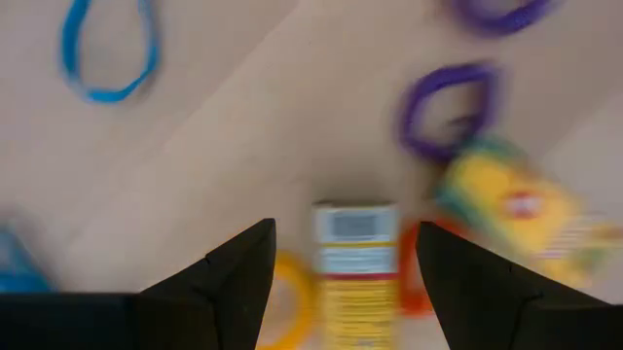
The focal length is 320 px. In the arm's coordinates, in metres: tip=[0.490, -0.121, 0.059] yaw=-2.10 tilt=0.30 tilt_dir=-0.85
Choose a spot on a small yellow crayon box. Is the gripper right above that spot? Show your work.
Small yellow crayon box: pixel (355, 267)
Going straight down, the gripper lands at: (329, 215)
Gap right in the image: about 0.012 m
Gap up in the image: about -0.024 m
Image right, in the arm's axes = (cos(yaw), sin(yaw)) = (cos(-2.10), sin(-2.10)) = (-0.505, -0.863)
Image up, in the arm's axes = (-sin(yaw), cos(yaw)) = (0.863, -0.505)
Move = gap right * image right + gap up * image up = 0.012 * (-0.505, -0.863) + (-0.024) * (0.863, -0.505) = (-0.027, 0.002) m
Goal = tip + move = (0.490, -0.121) + (-0.027, 0.002) = (0.463, -0.119) m
Distance to move = sqrt((-0.027)^2 + 0.002^2) = 0.027 m
Lined up (within 0.02 m)? 0.027 >= 0.02, so no
